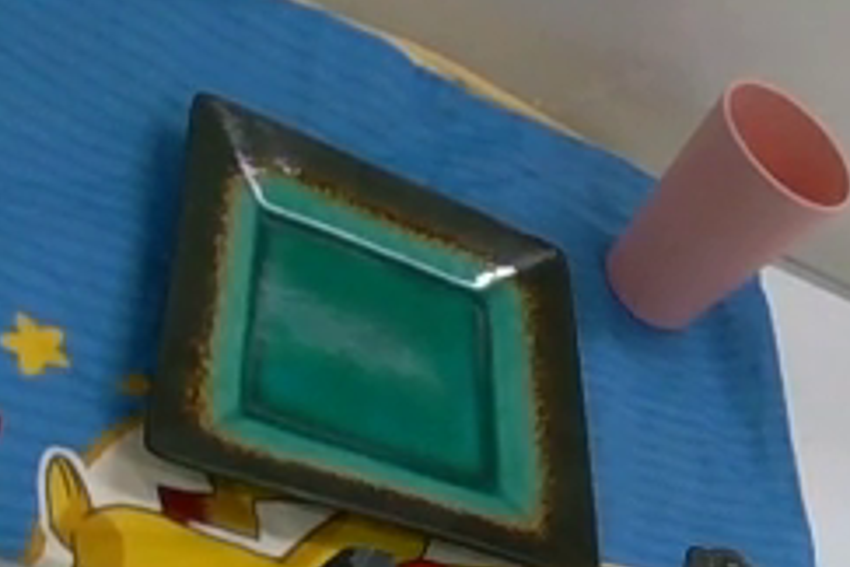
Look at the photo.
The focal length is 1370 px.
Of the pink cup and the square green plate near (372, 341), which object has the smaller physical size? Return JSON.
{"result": "pink cup"}

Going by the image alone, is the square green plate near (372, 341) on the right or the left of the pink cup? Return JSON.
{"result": "left"}

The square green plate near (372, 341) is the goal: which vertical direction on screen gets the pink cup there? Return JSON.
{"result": "down"}

